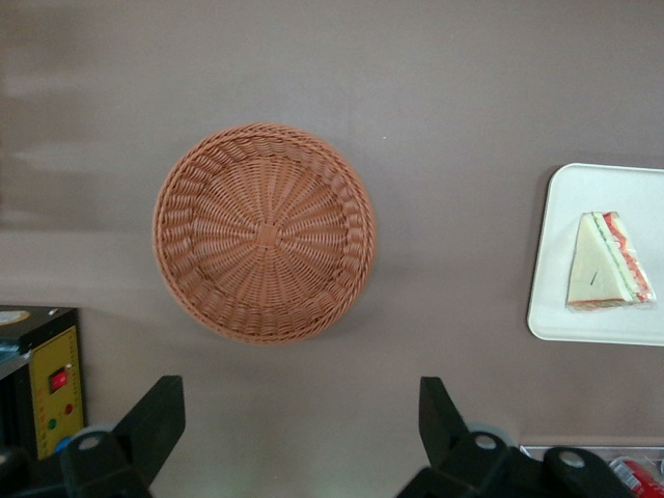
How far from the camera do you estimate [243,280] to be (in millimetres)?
585

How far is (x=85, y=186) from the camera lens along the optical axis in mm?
561

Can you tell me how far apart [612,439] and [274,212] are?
0.66m

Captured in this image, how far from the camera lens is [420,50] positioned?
541 millimetres

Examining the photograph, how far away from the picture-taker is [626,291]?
0.51 meters

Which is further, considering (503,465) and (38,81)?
(38,81)

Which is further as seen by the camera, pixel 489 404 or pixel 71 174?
pixel 489 404

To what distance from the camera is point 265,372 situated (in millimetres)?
619

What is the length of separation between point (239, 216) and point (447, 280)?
0.32 meters

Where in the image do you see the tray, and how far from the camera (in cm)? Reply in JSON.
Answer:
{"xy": [560, 208], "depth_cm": 58.4}

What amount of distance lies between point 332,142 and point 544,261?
35.9cm

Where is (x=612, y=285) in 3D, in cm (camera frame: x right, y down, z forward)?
(37.0, 4.2, 53.2)

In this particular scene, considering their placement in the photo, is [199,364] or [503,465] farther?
[199,364]

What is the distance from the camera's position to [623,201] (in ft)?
1.92

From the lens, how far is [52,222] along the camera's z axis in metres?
0.57

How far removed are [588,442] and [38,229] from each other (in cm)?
91.2

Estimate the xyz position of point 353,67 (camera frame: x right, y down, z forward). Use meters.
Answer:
(0.025, -0.253, 0.543)

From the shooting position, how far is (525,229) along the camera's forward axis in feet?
1.94
